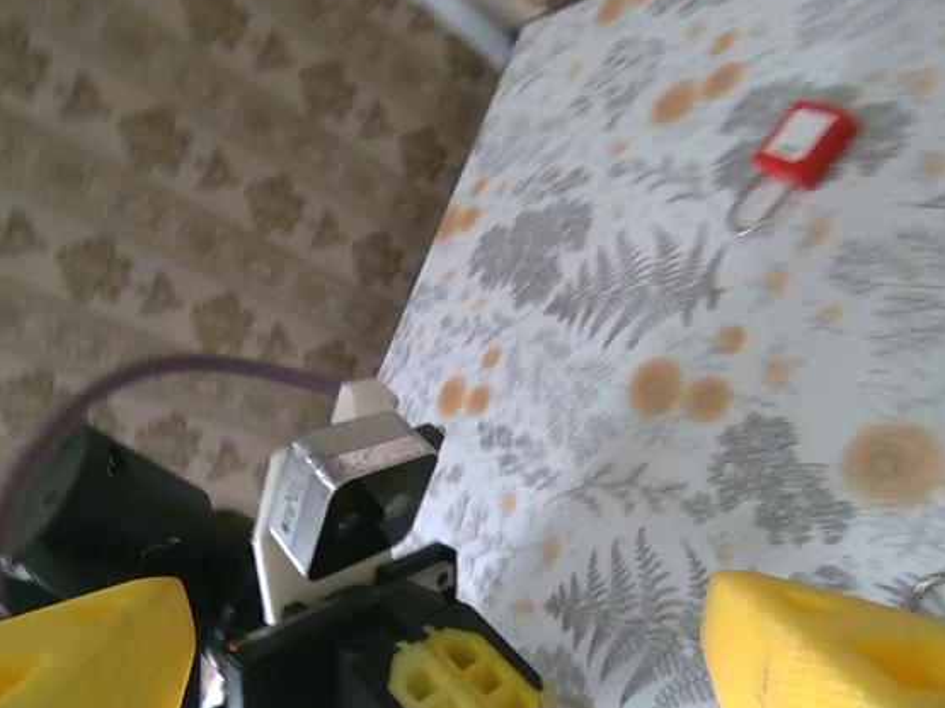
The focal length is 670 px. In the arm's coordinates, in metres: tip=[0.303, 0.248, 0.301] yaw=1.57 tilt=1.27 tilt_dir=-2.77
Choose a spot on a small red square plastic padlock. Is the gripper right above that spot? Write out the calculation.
Small red square plastic padlock: pixel (814, 131)
Spot straight below the gripper: right of the image
Offset right in the image ≈ 0.044 m, ignoring height (the point only appears left of the landing spot because of the viewpoint)
Offset up in the image ≈ 0.309 m
Image right, in the arm's axes = (cos(yaw), sin(yaw)) = (cos(1.57), sin(1.57)) = (0.001, 1.000)
Image up, in the arm's axes = (-sin(yaw), cos(yaw)) = (-1.000, 0.001)
Move = offset right × image right + offset up × image up = 0.044 × (0.001, 1.000) + 0.309 × (-1.000, 0.001) = (-0.309, 0.044) m
New position = tip + move = (0.303, 0.248) + (-0.309, 0.044) = (-0.006, 0.292) m
Length of the move = √((-0.309)² + 0.044²) = 0.312 m
Lined up (within 0.02 m)? 0.312 ≥ 0.02, so no
